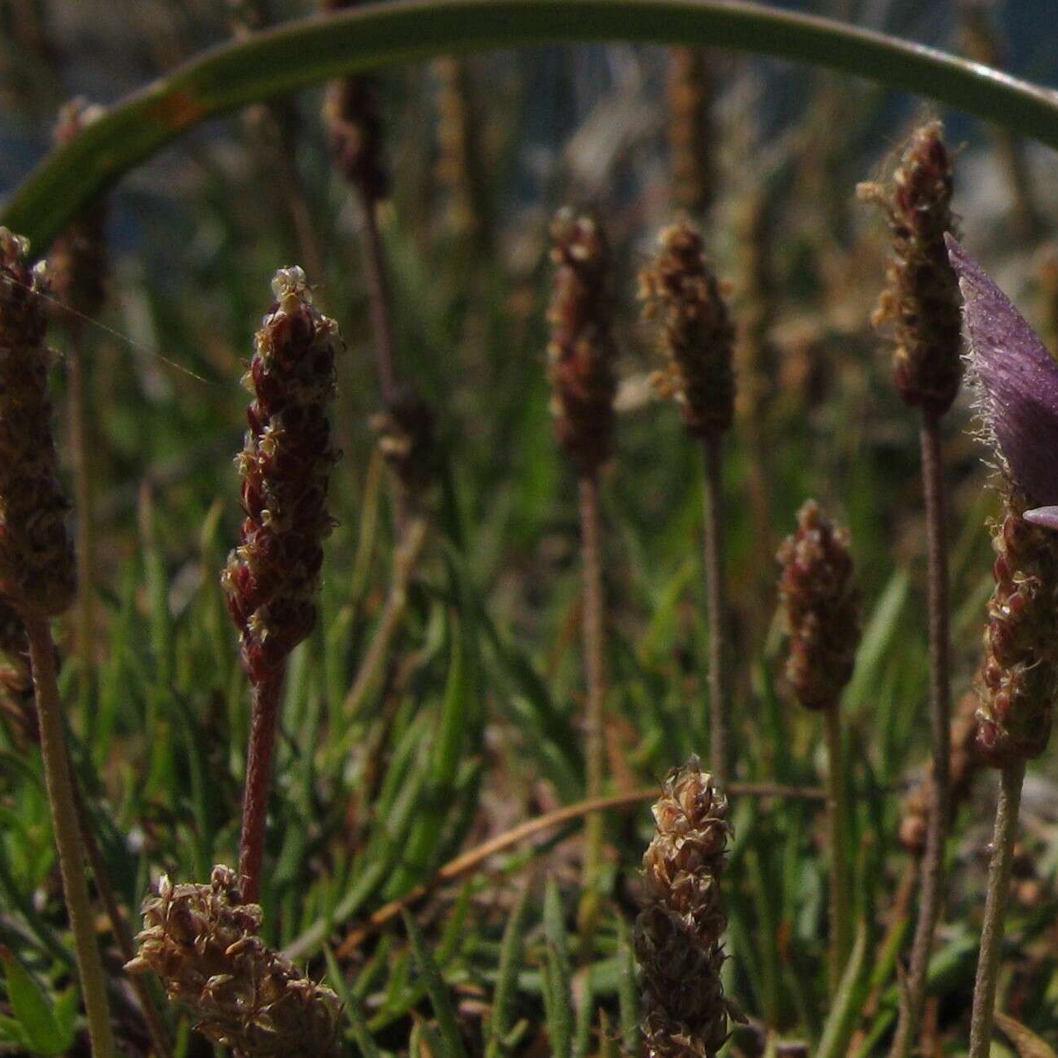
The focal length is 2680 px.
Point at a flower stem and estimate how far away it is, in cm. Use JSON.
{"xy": [940, 730], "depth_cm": 19.7}
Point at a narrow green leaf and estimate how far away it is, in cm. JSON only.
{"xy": [32, 1009], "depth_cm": 19.6}
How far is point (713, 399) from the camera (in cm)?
21.2
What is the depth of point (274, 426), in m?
0.163
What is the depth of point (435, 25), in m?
0.218
